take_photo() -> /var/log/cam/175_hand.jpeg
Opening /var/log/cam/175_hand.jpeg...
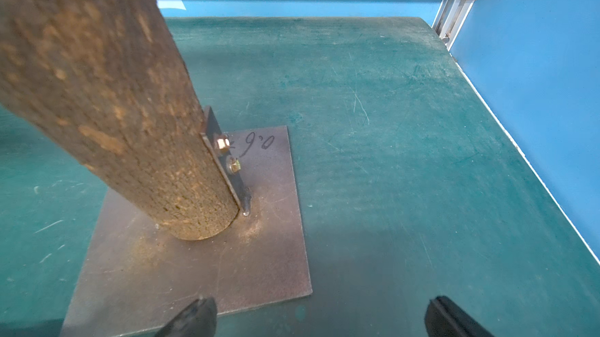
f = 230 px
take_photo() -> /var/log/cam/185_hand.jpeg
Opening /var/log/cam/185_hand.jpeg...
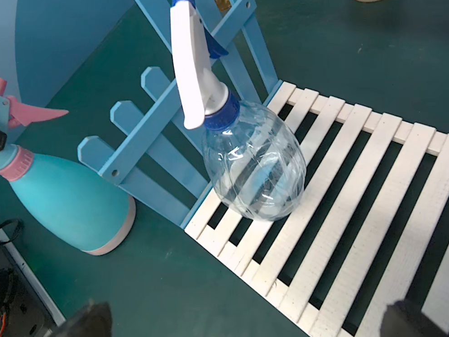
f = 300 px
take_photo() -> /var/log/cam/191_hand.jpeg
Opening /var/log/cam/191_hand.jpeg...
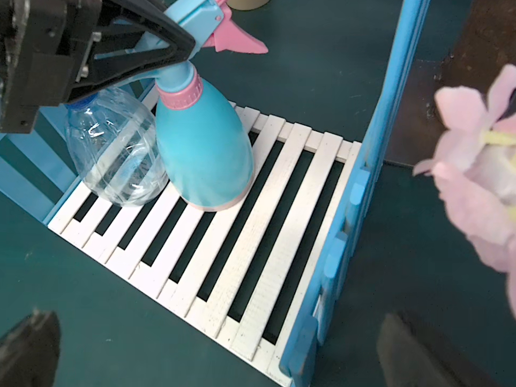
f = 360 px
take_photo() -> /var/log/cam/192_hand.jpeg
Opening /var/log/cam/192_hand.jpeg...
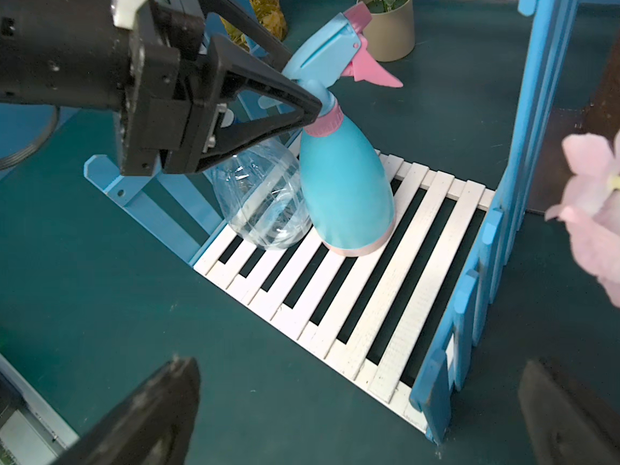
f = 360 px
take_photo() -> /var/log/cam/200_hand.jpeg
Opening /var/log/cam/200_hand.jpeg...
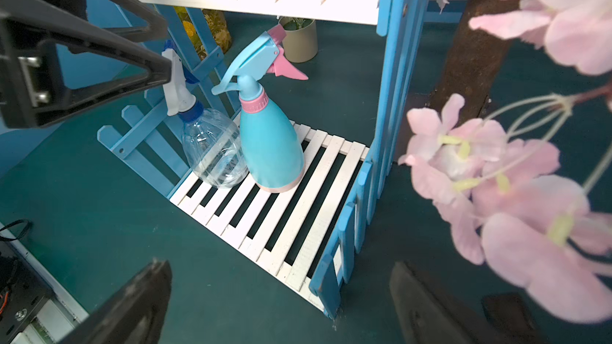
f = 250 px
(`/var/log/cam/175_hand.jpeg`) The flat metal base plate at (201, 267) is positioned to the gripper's left.
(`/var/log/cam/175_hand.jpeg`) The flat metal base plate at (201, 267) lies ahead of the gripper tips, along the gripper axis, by 2.3 inches.
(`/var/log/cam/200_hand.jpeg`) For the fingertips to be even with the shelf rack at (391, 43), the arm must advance 3.2 inches.
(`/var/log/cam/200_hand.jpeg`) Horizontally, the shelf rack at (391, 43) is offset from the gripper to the right.
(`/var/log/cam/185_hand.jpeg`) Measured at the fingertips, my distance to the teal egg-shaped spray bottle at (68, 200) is 11.8 inches.
